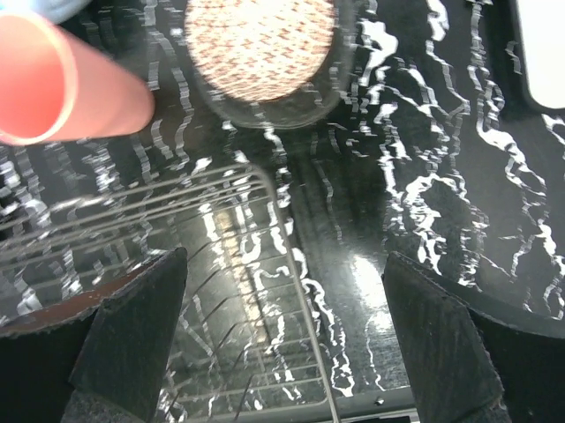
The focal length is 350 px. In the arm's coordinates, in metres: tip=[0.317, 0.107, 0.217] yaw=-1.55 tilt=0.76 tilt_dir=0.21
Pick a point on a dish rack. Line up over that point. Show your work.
Dish rack: at (248, 352)
Where the gripper would land: (320, 209)
Offset right in the image ≈ -0.081 m
Offset up in the image ≈ -0.164 m
Image right, in the arm's axes = (cos(yaw), sin(yaw)) = (cos(-1.55), sin(-1.55)) = (0.021, -1.000)
Image up, in the arm's axes = (-sin(yaw), cos(yaw)) = (1.000, 0.021)
Move = offset right × image right + offset up × image up = -0.081 × (0.021, -1.000) + (-0.164) × (1.000, 0.021) = (-0.166, 0.078) m
New position = tip + move = (0.317, 0.107) + (-0.166, 0.078) = (0.151, 0.185) m
Distance to move = √((-0.166)² + 0.078²) = 0.183 m
Lined up already (within 0.02 m)? 0.183 ≥ 0.02, so no
